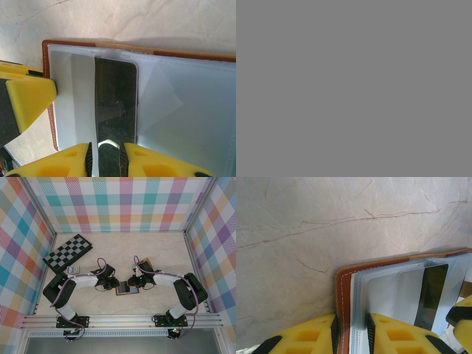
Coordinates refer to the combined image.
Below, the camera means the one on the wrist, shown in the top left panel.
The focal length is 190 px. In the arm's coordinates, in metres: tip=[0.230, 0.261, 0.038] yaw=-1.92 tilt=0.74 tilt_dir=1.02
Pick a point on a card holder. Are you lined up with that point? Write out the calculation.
Card holder: pixel (193, 104)
Going straight down, the gripper lands at: (131, 133)
Gap right in the image ~ 0.030 m
Gap up in the image ~ 0.027 m
Image right, in the arm's axes = (cos(yaw), sin(yaw)) = (cos(-1.92), sin(-1.92)) = (-0.342, -0.940)
Image up, in the arm's axes = (-sin(yaw), cos(yaw)) = (0.940, -0.342)
Move = gap right * image right + gap up * image up = 0.030 * (-0.342, -0.940) + 0.027 * (0.940, -0.342) = (0.015, -0.037) m
New position = tip + move = (0.230, 0.261) + (0.015, -0.037) = (0.245, 0.224) m
Length of the move = sqrt(0.015**2 + (-0.037)**2) = 0.040 m
Lined up (within 0.02 m)? 0.040 >= 0.02, so no
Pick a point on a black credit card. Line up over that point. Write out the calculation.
Black credit card: pixel (115, 95)
Going straight down, the gripper lands at: (131, 133)
Gap right in the image ~ -0.012 m
Gap up in the image ~ 0.020 m
Image right, in the arm's axes = (cos(yaw), sin(yaw)) = (cos(-1.92), sin(-1.92)) = (-0.342, -0.940)
Image up, in the arm's axes = (-sin(yaw), cos(yaw)) = (0.940, -0.342)
Move = gap right * image right + gap up * image up = -0.012 * (-0.342, -0.940) + 0.020 * (0.940, -0.342) = (0.023, 0.004) m
New position = tip + move = (0.230, 0.261) + (0.023, 0.004) = (0.253, 0.265) m
Length of the move = sqrt(0.023**2 + 0.004**2) = 0.023 m
Lined up before the move (within 0.02 m)? 0.023 >= 0.02, so no
